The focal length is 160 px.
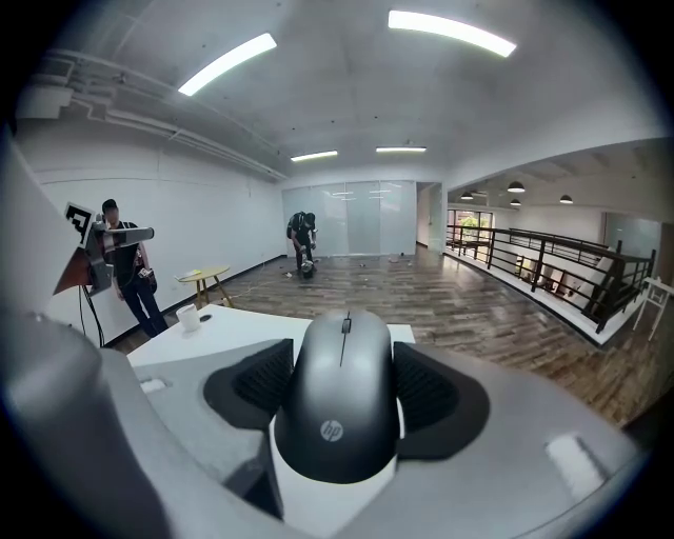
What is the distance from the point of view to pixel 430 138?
3.26 m

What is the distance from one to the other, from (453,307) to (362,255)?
339.5cm

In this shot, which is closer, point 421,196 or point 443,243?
point 443,243

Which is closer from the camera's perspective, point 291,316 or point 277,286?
point 291,316

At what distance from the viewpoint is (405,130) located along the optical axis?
309.4cm

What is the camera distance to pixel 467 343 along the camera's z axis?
1.13 metres

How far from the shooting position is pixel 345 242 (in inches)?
192.91

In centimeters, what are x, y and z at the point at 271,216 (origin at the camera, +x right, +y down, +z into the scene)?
(-211.0, -161.4, 459.2)

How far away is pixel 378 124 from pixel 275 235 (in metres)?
4.25

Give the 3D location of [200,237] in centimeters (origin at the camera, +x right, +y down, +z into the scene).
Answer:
(-260.0, -58.0, 240.7)

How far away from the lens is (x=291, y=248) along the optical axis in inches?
210.46

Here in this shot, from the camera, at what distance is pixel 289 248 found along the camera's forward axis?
537.8 cm

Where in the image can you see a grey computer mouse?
(342, 405)

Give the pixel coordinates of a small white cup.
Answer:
[190, 317]

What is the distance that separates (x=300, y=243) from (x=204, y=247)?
1934mm

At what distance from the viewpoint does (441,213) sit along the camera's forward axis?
4.13 meters

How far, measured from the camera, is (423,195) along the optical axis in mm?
5223

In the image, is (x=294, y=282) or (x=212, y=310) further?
(x=294, y=282)

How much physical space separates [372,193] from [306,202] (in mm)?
2038
